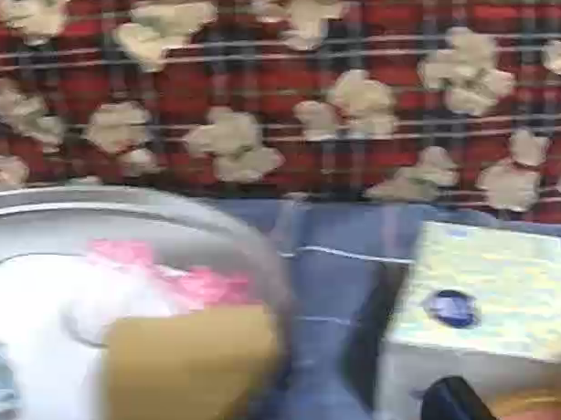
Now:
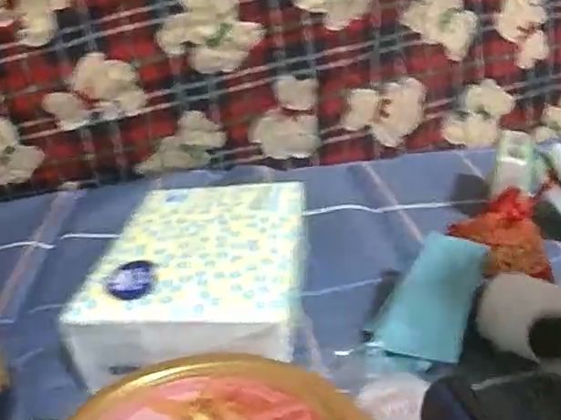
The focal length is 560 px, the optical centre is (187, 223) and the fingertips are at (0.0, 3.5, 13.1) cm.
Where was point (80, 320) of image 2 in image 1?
[408, 340]
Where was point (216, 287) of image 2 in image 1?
[536, 328]
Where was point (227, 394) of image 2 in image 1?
out of view
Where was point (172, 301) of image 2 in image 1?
[501, 336]
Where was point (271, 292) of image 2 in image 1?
out of view
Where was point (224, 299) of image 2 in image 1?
[547, 341]
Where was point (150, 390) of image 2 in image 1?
[517, 417]
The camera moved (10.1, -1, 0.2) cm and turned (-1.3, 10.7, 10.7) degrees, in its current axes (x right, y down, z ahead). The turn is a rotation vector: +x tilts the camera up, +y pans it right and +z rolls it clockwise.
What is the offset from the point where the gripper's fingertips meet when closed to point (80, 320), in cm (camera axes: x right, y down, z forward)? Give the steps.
Match in image 1: (408, 340)
Lens distortion: too large to triangulate
Depth by eye ≈ 22.4 cm
Right of the camera ≈ -4.4 cm
Down from the camera ≈ 4.0 cm
From the fingertips = (right, down, depth) - fingertips = (-4.4, 4.0, 22.4) - (0.0, 3.5, 13.1) = (-4.4, 0.5, 9.3) cm
Between the fingers? no
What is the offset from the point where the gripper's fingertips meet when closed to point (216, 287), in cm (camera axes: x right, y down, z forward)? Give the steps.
Match in image 1: (536, 328)
Lens distortion: too large to triangulate
Depth by eye ≈ 22.4 cm
Right of the camera = (x - centre x) · depth / focal length = (216 - 187) · 22.4 / 560 = 1.2 cm
Down from the camera = (y - centre y) · depth / focal length = (287 - 223) · 22.4 / 560 = 2.6 cm
From the fingertips = (right, down, depth) - fingertips = (1.2, 2.6, 22.4) - (0.0, 3.5, 13.1) = (1.2, -0.9, 9.3) cm
Between the fingers? no
